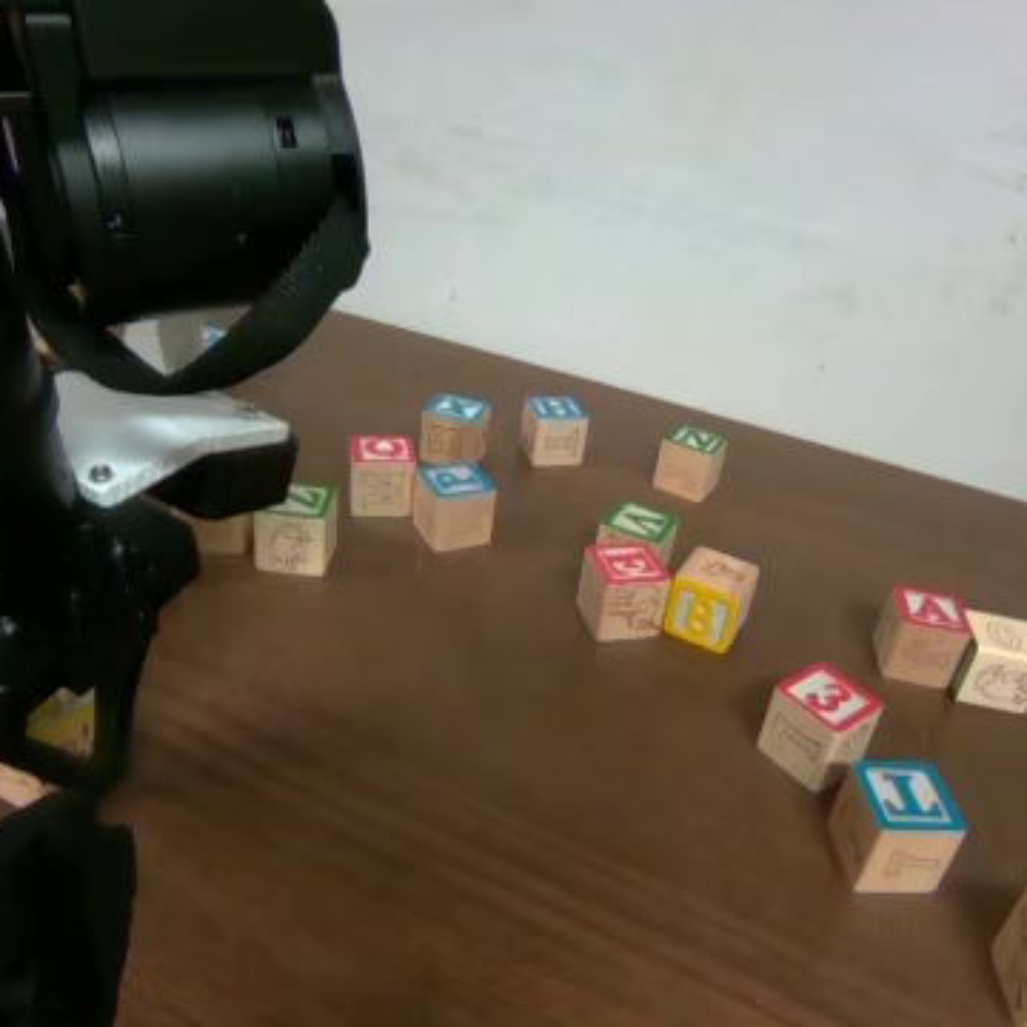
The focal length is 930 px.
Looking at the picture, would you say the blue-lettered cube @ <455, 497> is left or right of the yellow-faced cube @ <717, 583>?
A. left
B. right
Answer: A
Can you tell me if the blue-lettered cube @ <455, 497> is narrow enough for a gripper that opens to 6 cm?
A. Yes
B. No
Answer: A
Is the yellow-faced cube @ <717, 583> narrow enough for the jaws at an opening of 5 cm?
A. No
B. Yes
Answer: B
